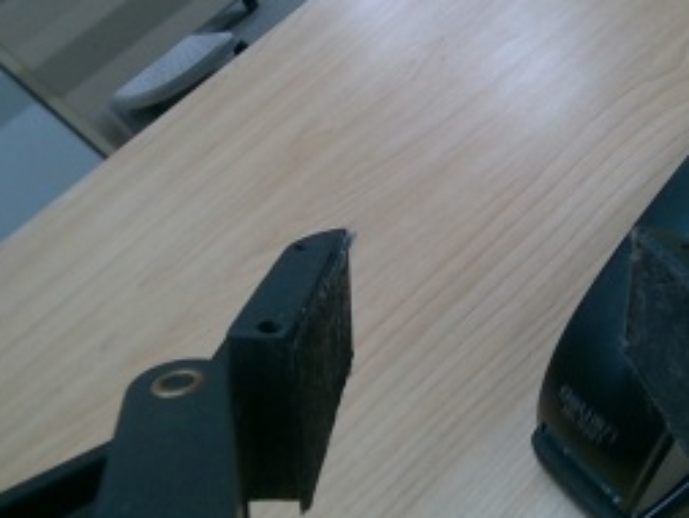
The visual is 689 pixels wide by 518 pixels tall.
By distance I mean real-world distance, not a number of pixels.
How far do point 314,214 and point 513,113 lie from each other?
0.127m

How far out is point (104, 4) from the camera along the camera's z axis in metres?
1.332

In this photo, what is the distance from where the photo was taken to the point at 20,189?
139.1 cm

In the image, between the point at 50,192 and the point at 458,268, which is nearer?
the point at 458,268

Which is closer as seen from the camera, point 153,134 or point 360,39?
point 360,39

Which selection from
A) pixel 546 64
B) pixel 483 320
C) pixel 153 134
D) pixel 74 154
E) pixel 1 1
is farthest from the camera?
pixel 74 154

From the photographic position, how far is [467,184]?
0.987 feet

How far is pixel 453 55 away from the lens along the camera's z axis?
37.4cm

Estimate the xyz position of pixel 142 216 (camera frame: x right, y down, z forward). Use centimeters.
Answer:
(-13.9, -3.0, 43.9)

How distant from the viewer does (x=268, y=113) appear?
44.2 centimetres

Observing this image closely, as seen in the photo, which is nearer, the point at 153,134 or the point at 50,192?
the point at 153,134

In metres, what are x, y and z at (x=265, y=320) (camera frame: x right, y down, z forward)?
(-0.010, 0.008, 0.077)

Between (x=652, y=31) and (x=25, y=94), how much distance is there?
51.64 inches

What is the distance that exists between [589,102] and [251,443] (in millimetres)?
275

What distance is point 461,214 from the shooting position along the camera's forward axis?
0.291 m

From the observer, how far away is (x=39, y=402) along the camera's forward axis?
36.9cm

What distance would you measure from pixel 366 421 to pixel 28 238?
36.9 cm

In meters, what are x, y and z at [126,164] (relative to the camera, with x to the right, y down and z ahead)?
(-0.171, -0.076, 0.500)

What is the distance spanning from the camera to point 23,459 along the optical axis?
0.346 meters

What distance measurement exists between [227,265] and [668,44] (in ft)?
0.898

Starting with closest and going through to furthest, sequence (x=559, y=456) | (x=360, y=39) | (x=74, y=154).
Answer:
(x=559, y=456) < (x=360, y=39) < (x=74, y=154)

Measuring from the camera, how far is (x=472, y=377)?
0.237 m

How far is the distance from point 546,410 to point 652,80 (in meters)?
0.195
